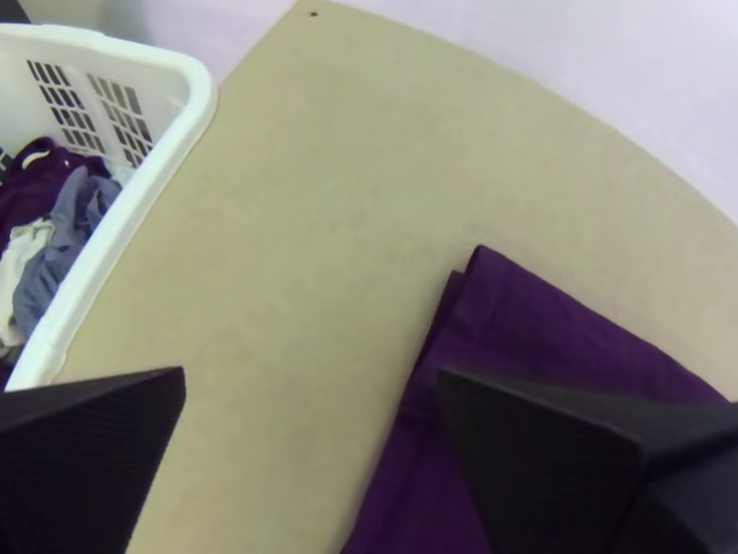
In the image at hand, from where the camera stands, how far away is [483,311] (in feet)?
0.788

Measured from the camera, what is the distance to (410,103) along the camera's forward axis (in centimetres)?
29.9

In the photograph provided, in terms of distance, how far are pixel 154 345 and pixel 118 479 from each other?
0.173 meters

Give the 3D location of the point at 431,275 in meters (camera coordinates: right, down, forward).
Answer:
(0.038, -0.001, 0.258)

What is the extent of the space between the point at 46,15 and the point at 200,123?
0.952m

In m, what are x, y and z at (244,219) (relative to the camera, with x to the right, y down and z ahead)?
(-0.076, -0.035, 0.254)

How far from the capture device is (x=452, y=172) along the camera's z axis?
0.284 m

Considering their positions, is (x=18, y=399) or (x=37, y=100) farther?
(x=37, y=100)

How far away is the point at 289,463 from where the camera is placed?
21.3 centimetres

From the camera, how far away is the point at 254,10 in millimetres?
517

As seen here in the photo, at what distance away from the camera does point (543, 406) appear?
6.9cm

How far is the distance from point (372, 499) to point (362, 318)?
102 mm

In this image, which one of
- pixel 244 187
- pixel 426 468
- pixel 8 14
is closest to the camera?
pixel 426 468

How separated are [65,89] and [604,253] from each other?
54.4 cm

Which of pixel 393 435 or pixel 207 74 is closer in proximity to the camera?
pixel 393 435

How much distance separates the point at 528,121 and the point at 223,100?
23.5 cm

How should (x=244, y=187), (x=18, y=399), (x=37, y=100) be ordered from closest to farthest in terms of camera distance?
1. (x=18, y=399)
2. (x=244, y=187)
3. (x=37, y=100)

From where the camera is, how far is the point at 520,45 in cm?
41.9

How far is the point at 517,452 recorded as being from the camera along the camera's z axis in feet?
0.249

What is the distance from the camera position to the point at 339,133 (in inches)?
11.11

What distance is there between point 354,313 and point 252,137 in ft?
0.454

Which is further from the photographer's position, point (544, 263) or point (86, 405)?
point (544, 263)

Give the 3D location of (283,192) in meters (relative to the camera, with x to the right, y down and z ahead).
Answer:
(-0.053, -0.053, 0.263)
